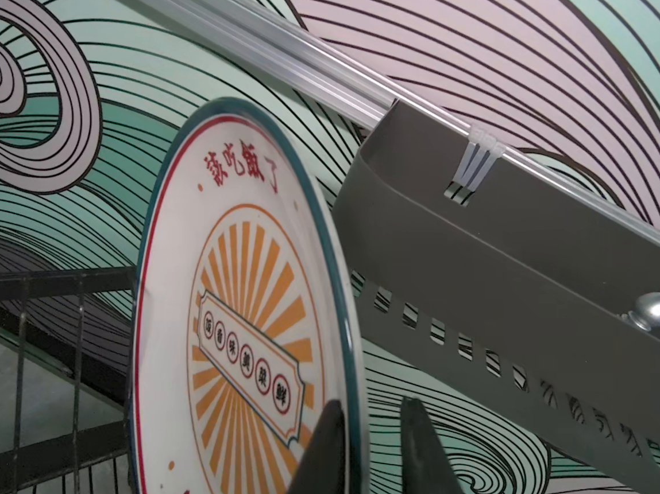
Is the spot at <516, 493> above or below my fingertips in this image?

below

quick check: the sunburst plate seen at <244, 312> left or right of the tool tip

left

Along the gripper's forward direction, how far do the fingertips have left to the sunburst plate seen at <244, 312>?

about 6.6 cm

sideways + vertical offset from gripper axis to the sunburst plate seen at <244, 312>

left 5.3 cm and down 2.7 cm

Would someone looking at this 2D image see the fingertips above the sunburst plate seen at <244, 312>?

no

